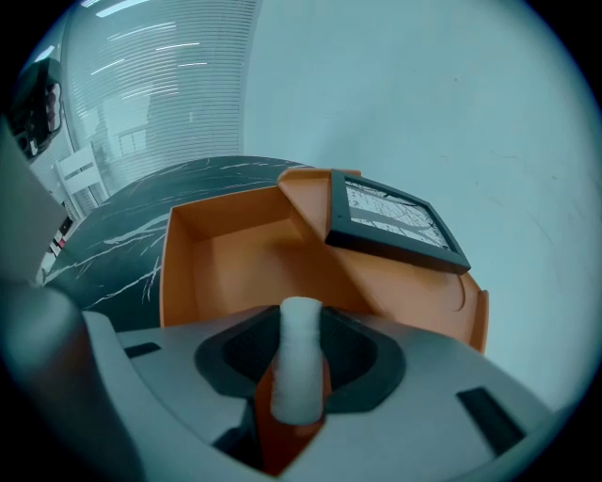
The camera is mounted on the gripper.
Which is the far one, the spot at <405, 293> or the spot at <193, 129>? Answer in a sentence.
The farther one is the spot at <193, 129>.

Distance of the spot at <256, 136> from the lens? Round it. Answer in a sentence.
It's about 68 centimetres away.

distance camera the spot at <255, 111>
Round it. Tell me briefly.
About 58 centimetres.

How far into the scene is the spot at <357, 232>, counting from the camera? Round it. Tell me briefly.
Approximately 9 centimetres.

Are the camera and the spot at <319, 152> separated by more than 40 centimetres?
yes

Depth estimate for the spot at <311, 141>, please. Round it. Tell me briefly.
Close to 53 centimetres.

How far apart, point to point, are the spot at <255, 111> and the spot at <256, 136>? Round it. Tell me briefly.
Roughly 14 centimetres in a straight line.

